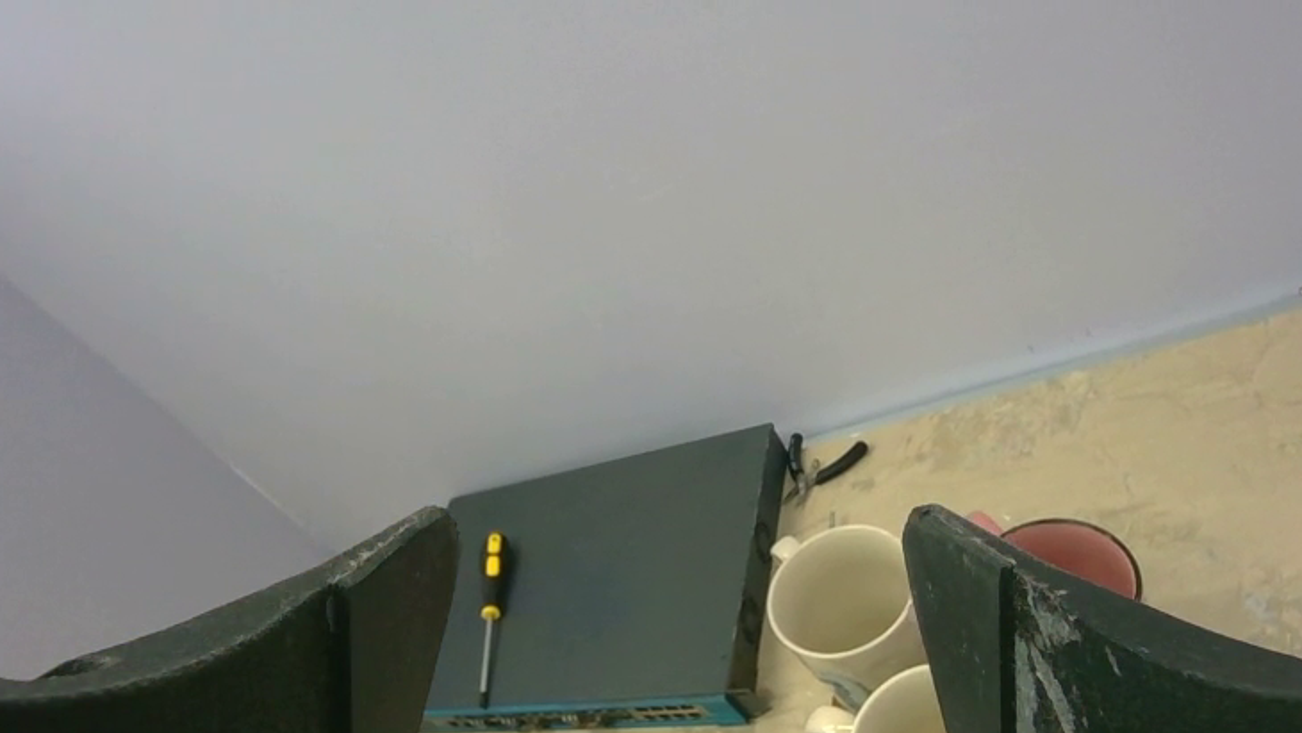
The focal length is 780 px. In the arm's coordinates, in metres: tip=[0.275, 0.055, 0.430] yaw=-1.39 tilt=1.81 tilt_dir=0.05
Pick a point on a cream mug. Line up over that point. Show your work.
Cream mug: at (839, 587)
Going straight down, the gripper lands: below the image
Error right in the image ≈ -0.046 m
Error up in the image ≈ 0.240 m
Image right, in the arm's axes = (cos(yaw), sin(yaw)) = (cos(-1.39), sin(-1.39)) = (0.180, -0.984)
Image up, in the arm's axes = (-sin(yaw), cos(yaw)) = (0.984, 0.180)
Move = error right × image right + error up × image up = -0.046 × (0.180, -0.984) + 0.240 × (0.984, 0.180) = (0.228, 0.088) m
New position = tip + move = (0.275, 0.055) + (0.228, 0.088) = (0.503, 0.143) m
Distance to move = √(0.228² + 0.088²) = 0.244 m
Lined up before moving (within 0.02 m)? 0.244 ≥ 0.02, so no
